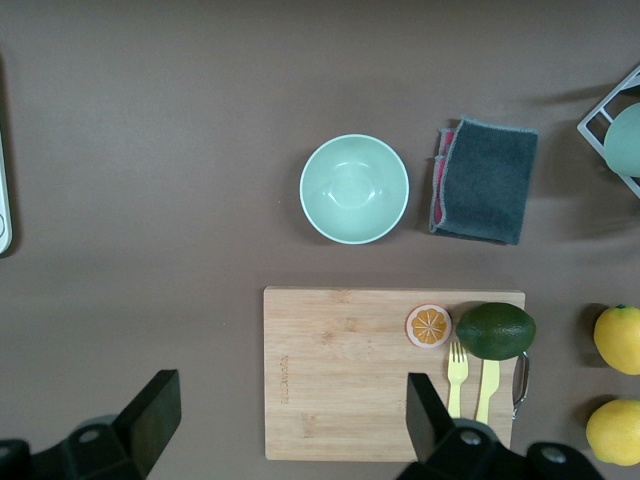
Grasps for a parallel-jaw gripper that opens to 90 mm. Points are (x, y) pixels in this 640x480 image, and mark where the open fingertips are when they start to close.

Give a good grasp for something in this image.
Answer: [[465, 354], [519, 300]]

